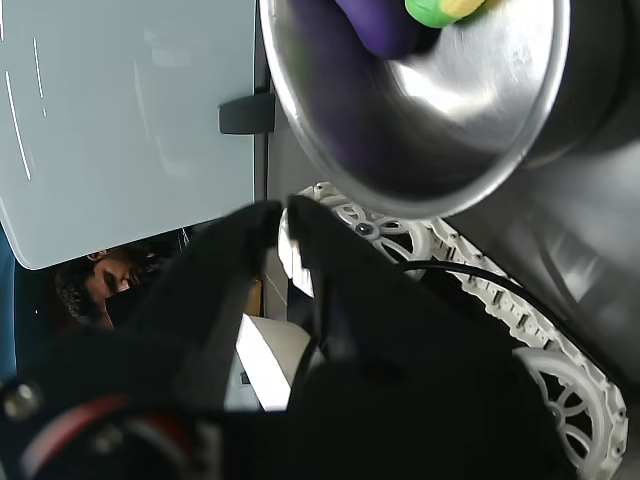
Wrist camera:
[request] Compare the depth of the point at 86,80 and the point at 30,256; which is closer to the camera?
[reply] the point at 86,80
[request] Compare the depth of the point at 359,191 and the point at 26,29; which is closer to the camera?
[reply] the point at 359,191
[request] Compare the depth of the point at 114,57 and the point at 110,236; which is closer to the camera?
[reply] the point at 114,57
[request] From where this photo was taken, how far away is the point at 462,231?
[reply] 293 millimetres
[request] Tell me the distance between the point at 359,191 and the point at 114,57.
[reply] 358 millimetres
